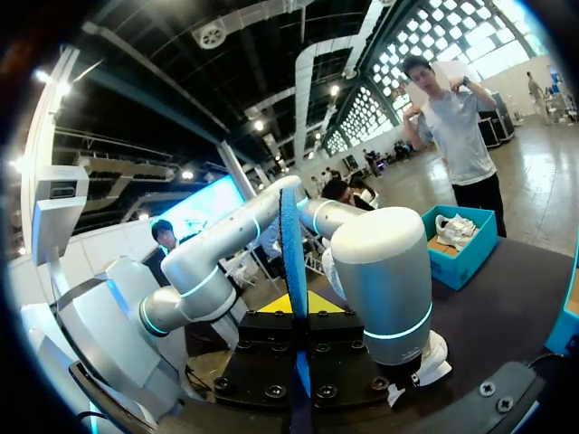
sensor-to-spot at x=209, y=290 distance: 0.36 m.
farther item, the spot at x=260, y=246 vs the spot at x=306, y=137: The spot at x=306, y=137.
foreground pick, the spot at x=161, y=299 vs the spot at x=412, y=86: The spot at x=161, y=299.
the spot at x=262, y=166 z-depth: 7.33 m.
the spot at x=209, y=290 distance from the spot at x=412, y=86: 6.71 m.
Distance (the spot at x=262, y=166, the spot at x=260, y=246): 4.65 m.
